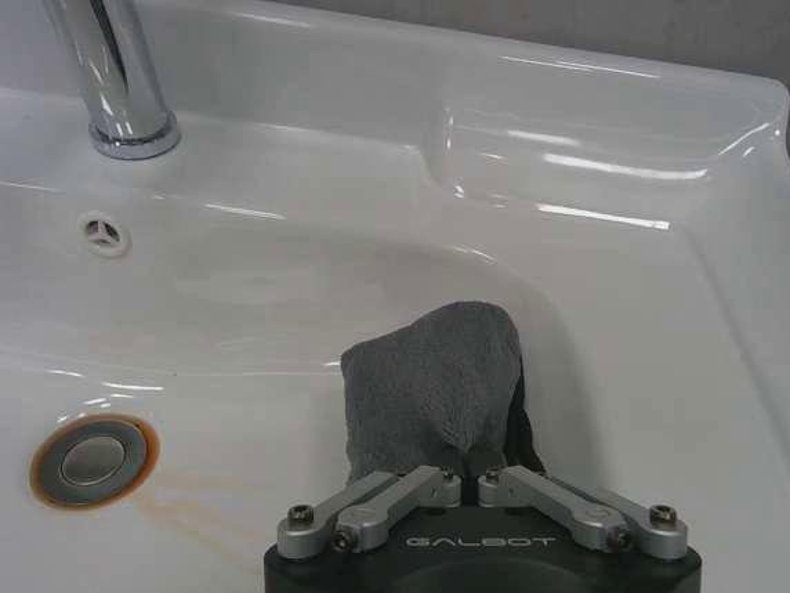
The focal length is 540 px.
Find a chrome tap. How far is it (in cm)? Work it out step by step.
Location: (112, 76)
Endpoints: (81, 85), (151, 60)
Size in the image = sqrt((151 - 81)^2 + (85 - 60)^2) = 74 px
Actual size ≈ 4.1 cm
Depth = focal length * actual size / size in the image = 540 * 4.1 / 74 = 29.9 cm
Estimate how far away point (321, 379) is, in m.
0.348
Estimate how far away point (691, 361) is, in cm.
26.0
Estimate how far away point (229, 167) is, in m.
0.326
